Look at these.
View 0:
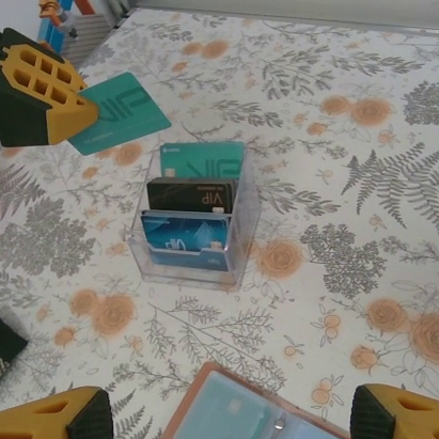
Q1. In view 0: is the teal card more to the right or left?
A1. Left.

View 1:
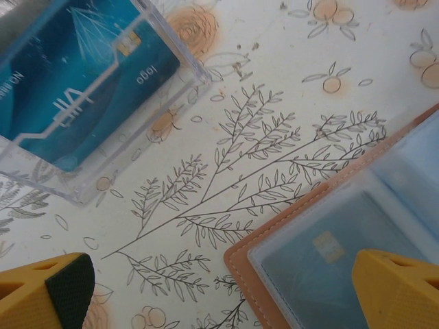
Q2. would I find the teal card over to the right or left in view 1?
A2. Left.

